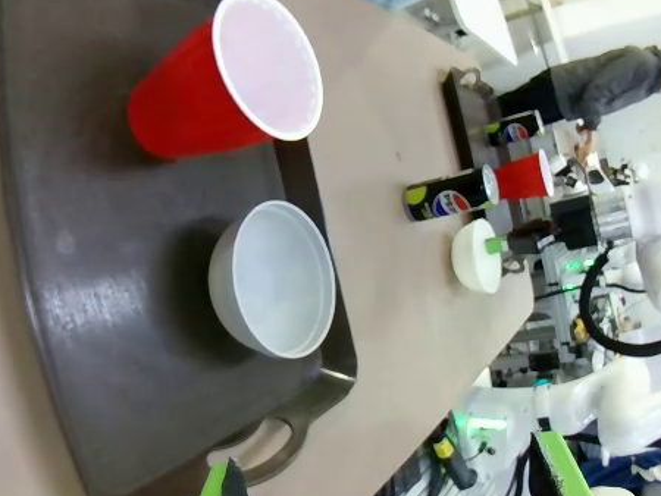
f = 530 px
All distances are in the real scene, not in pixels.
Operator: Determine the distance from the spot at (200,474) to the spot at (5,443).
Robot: The estimated distance from the spot at (5,443) to the spot at (200,474) is 0.136 m.
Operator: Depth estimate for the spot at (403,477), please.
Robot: Relative to the camera, the spot at (403,477) sits at a depth of 0.813 m.
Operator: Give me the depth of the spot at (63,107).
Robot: Seen from the camera, the spot at (63,107) lies at a depth of 0.300 m.
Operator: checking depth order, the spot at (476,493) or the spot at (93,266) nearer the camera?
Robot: Between the spot at (93,266) and the spot at (476,493), the nearer to the camera turns out to be the spot at (93,266).
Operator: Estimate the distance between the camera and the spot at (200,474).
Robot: From where the picture was taken, the spot at (200,474) is about 0.326 m away.
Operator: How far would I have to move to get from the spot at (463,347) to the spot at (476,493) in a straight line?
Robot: Taking depth into account, the spot at (463,347) and the spot at (476,493) are 0.508 m apart.
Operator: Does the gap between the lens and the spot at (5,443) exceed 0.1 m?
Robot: yes
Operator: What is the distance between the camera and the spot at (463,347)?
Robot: Relative to the camera, the spot at (463,347) sits at a depth of 0.773 m.
